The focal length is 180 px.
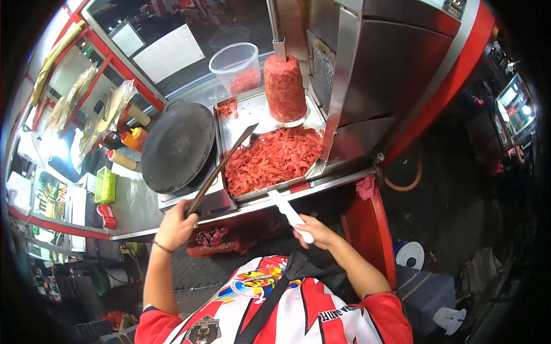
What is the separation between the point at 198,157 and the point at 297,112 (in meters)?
0.314

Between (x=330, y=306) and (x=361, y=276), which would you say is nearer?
(x=330, y=306)

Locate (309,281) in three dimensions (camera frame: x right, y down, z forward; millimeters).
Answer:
(84, 251, 350)

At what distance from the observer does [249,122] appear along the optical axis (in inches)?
25.28

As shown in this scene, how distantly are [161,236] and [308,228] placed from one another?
369mm

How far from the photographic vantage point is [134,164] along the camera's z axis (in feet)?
2.513

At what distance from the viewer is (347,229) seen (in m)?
1.094

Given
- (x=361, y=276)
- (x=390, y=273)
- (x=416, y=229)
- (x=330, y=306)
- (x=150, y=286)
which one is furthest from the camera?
(x=416, y=229)

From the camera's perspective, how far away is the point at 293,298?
26.9 centimetres

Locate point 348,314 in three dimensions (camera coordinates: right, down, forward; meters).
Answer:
(0.120, 0.226, 0.196)

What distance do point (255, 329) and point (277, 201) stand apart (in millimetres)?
388

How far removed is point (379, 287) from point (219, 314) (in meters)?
0.402

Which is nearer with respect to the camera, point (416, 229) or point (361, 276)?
point (361, 276)

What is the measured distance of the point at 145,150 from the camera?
1.809ft

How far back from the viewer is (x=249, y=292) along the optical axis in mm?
304

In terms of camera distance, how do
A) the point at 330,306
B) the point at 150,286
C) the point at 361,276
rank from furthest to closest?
the point at 361,276 → the point at 150,286 → the point at 330,306

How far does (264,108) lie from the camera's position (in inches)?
25.40

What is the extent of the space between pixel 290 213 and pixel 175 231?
0.327m

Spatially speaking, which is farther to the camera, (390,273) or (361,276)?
(390,273)

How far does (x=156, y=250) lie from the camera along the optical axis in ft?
0.918

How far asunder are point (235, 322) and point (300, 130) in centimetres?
54.6

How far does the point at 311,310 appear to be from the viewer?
22.4cm

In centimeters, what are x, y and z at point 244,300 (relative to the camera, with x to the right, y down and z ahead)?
(-5.5, 23.8, 26.6)
